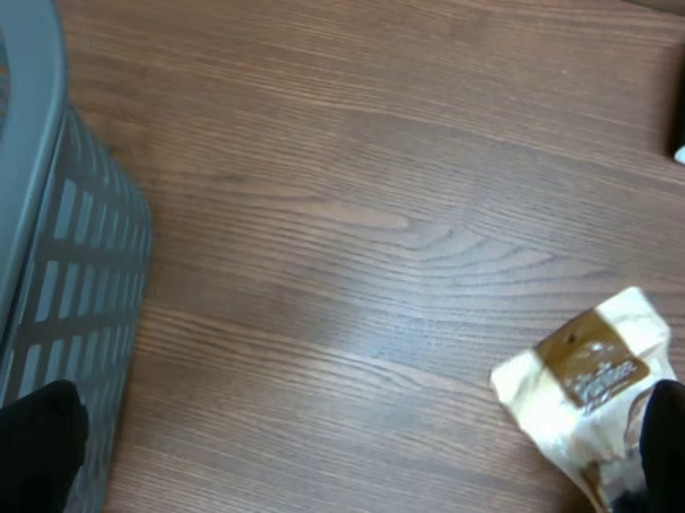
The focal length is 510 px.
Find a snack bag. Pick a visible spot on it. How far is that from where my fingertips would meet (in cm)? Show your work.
Where the fingertips would meet: pixel (333, 412), depth ≈ 9.5 cm
Snack bag: pixel (575, 386), depth ≈ 41.2 cm
Forward = object depth - fingertip depth = 41.2 - 9.5 = 31.7 cm
Right of the fingertips ≈ 19.3 cm
Down from the fingertips ≈ 9.2 cm
Straight-line distance = sqrt(forward^2 + right^2 + down^2) = sqrt(31.7^2 + 19.3^2 + 9.2^2) = 38.2 cm
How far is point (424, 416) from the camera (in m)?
0.42
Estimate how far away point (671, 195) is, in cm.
45.8
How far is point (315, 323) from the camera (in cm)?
43.1
